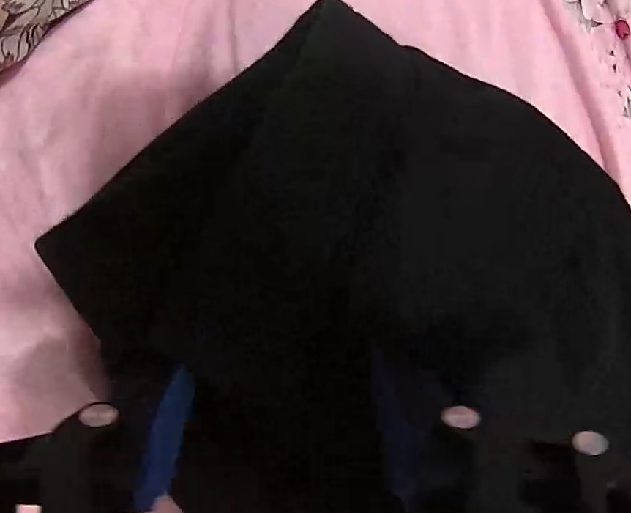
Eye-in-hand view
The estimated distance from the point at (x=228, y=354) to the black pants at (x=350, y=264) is 38 millimetres.
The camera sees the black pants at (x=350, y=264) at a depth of 117 millimetres.
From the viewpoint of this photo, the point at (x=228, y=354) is 105 millimetres away.
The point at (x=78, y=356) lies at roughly 118 millimetres from the camera.
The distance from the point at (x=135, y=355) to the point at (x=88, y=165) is 63 millimetres.
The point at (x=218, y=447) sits 107 millimetres from the camera.
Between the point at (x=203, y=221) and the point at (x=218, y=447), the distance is 58 millimetres.
